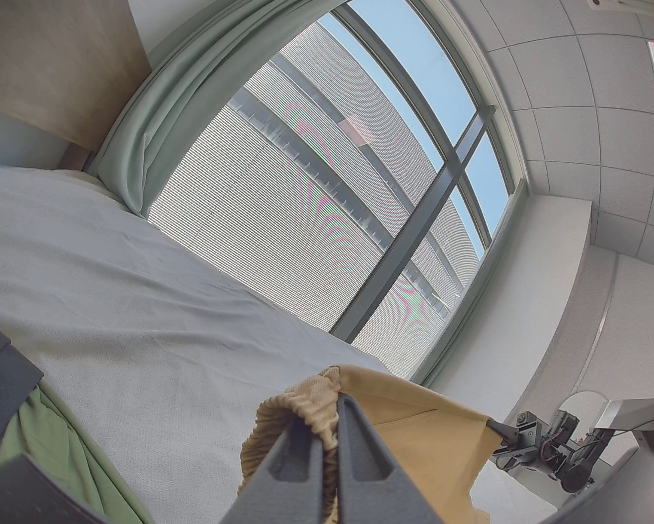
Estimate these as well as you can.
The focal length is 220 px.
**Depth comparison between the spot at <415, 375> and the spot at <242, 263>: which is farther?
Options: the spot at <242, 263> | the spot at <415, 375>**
the spot at <415, 375>

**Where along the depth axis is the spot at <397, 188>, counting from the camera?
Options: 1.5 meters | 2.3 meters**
1.5 meters

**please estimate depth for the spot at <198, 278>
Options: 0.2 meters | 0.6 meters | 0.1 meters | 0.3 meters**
0.6 meters

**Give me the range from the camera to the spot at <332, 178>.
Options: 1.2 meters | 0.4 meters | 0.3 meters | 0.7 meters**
1.2 meters

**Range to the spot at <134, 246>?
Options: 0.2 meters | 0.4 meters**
0.4 meters

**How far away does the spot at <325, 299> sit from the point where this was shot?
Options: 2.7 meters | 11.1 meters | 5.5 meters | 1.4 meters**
1.4 meters

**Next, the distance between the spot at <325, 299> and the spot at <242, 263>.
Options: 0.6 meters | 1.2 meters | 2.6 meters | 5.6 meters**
0.6 meters

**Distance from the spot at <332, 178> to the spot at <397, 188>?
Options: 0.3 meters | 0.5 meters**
0.5 meters

